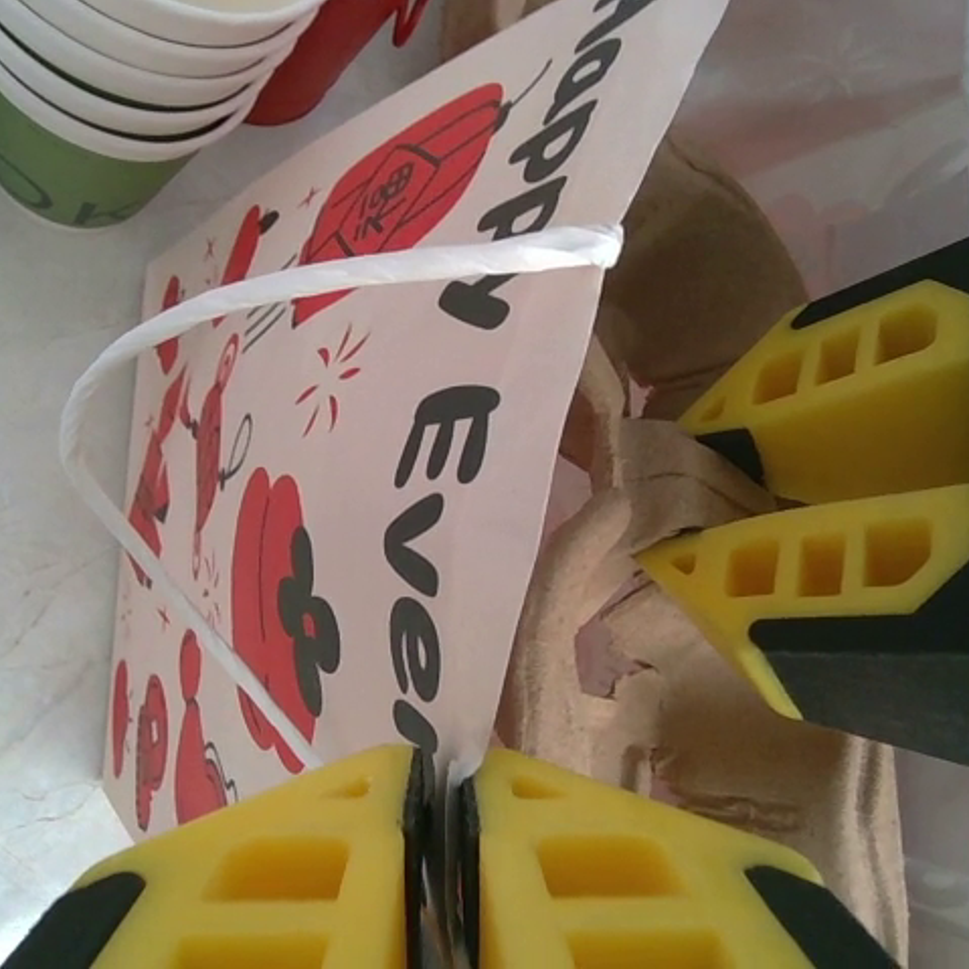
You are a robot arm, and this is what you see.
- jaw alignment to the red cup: left 5.7 cm and up 8.1 cm
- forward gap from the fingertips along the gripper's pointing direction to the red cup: 30.6 cm
